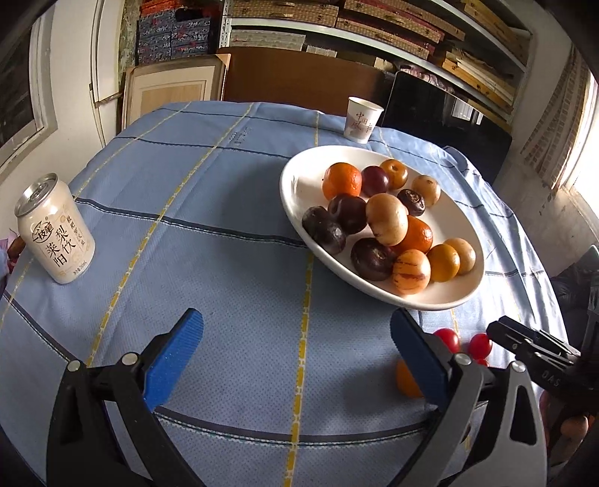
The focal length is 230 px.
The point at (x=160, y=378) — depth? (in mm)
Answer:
The point at (x=160, y=378) sits about 63 mm away.
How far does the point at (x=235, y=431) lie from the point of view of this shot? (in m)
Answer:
Approximately 0.107 m.
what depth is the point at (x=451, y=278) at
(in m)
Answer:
Its depth is about 0.185 m.
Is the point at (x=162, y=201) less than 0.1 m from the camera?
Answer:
No
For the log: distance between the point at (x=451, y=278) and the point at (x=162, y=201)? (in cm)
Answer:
They're about 31.1 cm apart.
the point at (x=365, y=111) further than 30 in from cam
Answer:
No
